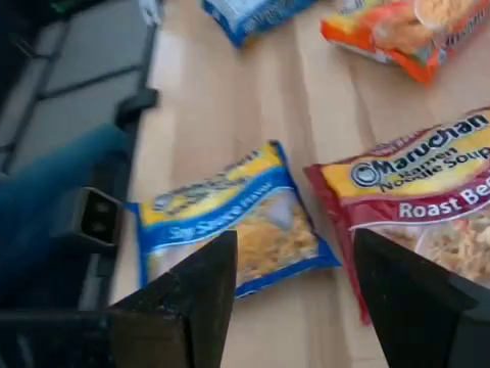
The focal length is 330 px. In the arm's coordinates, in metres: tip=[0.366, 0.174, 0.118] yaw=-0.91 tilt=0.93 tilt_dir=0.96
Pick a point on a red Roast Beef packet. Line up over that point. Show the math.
Red Roast Beef packet: pixel (450, 194)
Where the gripper would land: (350, 304)
Gap right in the image: about 0.068 m
Gap up in the image: about 0.053 m
Image right, in the arm's axes = (cos(yaw), sin(yaw)) = (cos(-0.91), sin(-0.91)) = (0.614, -0.790)
Image up, in the arm's axes = (-sin(yaw), cos(yaw)) = (0.790, 0.614)
Move = gap right * image right + gap up * image up = 0.068 * (0.614, -0.790) + 0.053 * (0.790, 0.614) = (0.084, -0.021) m
New position = tip + move = (0.366, 0.174) + (0.084, -0.021) = (0.450, 0.153) m
Length of the move = sqrt(0.084^2 + (-0.021)^2) = 0.087 m
Already lined up (within 0.02 m)? 0.087 >= 0.02, so no
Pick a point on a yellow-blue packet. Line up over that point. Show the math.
Yellow-blue packet: pixel (226, 219)
Where the gripper would land: (350, 304)
Gap right in the image: about -0.070 m
Gap up in the image: about 0.052 m
Image right, in the arm's axes = (cos(yaw), sin(yaw)) = (cos(-0.91), sin(-0.91)) = (0.614, -0.790)
Image up, in the arm's axes = (-sin(yaw), cos(yaw)) = (0.790, 0.614)
Move = gap right * image right + gap up * image up = -0.070 * (0.614, -0.790) + 0.052 * (0.790, 0.614) = (-0.002, 0.087) m
New position = tip + move = (0.366, 0.174) + (-0.002, 0.087) = (0.364, 0.261) m
Length of the move = sqrt((-0.002)^2 + 0.087^2) = 0.087 m
Already lined up (within 0.02 m)? 0.087 >= 0.02, so no
